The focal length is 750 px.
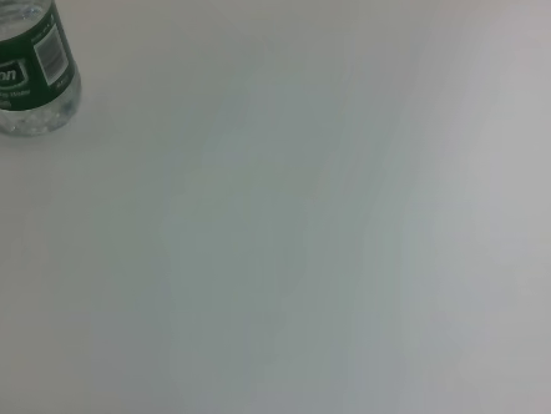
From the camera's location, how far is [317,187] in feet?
1.360

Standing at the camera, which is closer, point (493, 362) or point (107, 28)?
point (493, 362)

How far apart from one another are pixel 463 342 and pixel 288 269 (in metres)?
0.090

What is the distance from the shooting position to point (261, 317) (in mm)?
364

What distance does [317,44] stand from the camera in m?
0.492

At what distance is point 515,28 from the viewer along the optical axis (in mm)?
495

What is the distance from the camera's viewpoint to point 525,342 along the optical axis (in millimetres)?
361

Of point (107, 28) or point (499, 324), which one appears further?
point (107, 28)

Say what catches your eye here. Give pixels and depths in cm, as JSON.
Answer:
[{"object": "bottle", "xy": [5, 38], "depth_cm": 39.4}]

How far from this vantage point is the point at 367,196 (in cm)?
41.0

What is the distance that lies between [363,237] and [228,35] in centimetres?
18.4

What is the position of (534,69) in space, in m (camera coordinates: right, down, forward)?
(0.158, -0.084, 0.472)

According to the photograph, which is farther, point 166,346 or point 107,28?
point 107,28

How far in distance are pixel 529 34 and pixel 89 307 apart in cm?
32.4

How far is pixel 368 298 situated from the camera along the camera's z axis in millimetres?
372

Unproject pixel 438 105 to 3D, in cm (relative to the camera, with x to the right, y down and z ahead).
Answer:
(9.6, -6.0, 45.3)

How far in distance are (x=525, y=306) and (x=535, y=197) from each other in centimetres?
6.9

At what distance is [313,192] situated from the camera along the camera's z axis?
0.412 m
